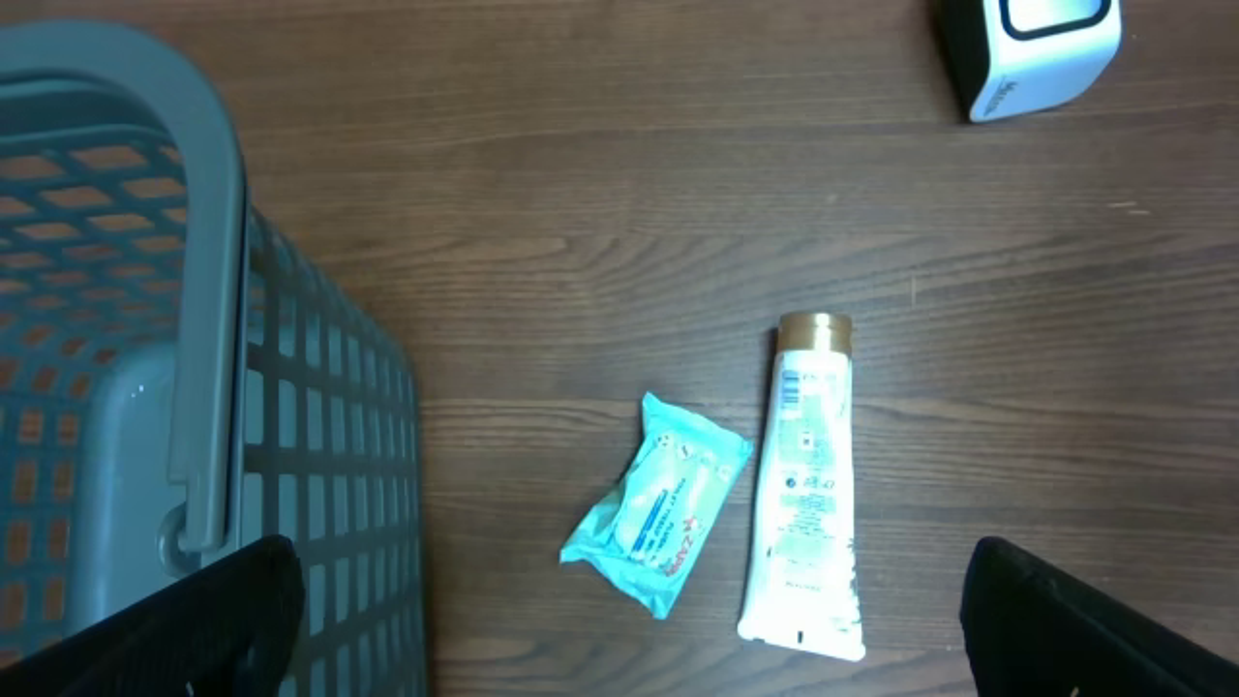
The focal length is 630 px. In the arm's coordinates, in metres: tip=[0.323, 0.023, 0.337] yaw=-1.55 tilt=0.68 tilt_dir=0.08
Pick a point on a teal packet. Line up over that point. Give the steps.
Teal packet: at (639, 535)
Where the gripper would land: (641, 513)
Offset right in the image ≈ -0.001 m
Offset up in the image ≈ -0.014 m
Image right, in the arm's axes = (cos(yaw), sin(yaw)) = (cos(-1.55), sin(-1.55)) = (0.021, -1.000)
Image up, in the arm's axes = (-sin(yaw), cos(yaw)) = (1.000, 0.021)
Move = offset right × image right + offset up × image up = -0.001 × (0.021, -1.000) + (-0.014) × (1.000, 0.021) = (-0.014, 0.001) m
Goal = tip + move = (0.323, 0.023) + (-0.014, 0.001) = (0.309, 0.024) m
Distance to move = √((-0.014)² + 0.001²) = 0.014 m
Lined up to begin with (within 0.02 m)? 0.014 < 0.02, so yes
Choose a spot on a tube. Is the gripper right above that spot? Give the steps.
Tube: at (802, 603)
Where the gripper would land: (641, 513)
Offset right in the image ≈ 0.099 m
Offset up in the image ≈ -0.052 m
Image right, in the arm's axes = (cos(yaw), sin(yaw)) = (cos(-1.55), sin(-1.55)) = (0.021, -1.000)
Image up, in the arm's axes = (-sin(yaw), cos(yaw)) = (1.000, 0.021)
Move = offset right × image right + offset up × image up = 0.099 × (0.021, -1.000) + (-0.052) × (1.000, 0.021) = (-0.050, -0.100) m
Goal = tip + move = (0.323, 0.023) + (-0.050, -0.100) = (0.273, -0.077) m
Distance to move = √((-0.050)² + (-0.100)²) = 0.112 m
Lined up (within 0.02 m)? 0.112 ≥ 0.02, so no
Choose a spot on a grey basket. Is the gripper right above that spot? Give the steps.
Grey basket: at (208, 397)
Where the gripper would land: (641, 513)
Offset right in the image ≈ -0.116 m
Offset up in the image ≈ 0.035 m
Image right, in the arm's axes = (cos(yaw), sin(yaw)) = (cos(-1.55), sin(-1.55)) = (0.021, -1.000)
Image up, in the arm's axes = (-sin(yaw), cos(yaw)) = (1.000, 0.021)
Move = offset right × image right + offset up × image up = -0.116 × (0.021, -1.000) + 0.035 × (1.000, 0.021) = (0.033, 0.117) m
Goal = tip + move = (0.323, 0.023) + (0.033, 0.117) = (0.356, 0.140) m
Distance to move = √(0.033² + 0.117²) = 0.122 m
Lined up (within 0.02 m)? 0.122 ≥ 0.02, so no
